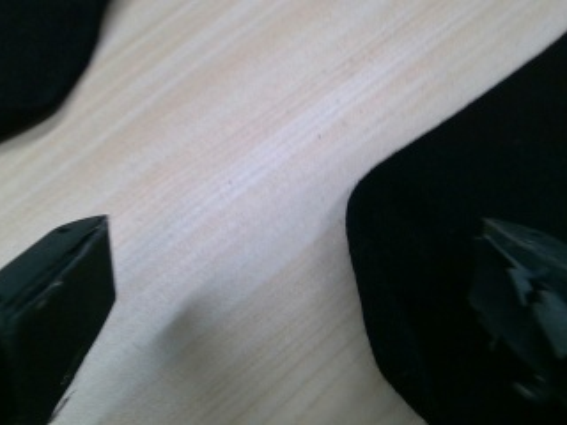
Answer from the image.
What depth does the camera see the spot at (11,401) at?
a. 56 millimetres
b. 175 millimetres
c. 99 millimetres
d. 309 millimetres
a
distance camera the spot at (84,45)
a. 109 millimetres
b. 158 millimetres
b
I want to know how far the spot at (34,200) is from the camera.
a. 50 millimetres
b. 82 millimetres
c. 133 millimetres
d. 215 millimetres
c
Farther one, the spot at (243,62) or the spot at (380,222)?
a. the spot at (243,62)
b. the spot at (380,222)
a
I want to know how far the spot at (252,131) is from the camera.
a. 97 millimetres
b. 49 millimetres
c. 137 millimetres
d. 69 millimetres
c
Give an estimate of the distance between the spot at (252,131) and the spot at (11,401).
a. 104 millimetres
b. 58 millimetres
a
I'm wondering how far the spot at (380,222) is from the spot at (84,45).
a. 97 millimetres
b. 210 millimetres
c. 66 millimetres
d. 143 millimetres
d
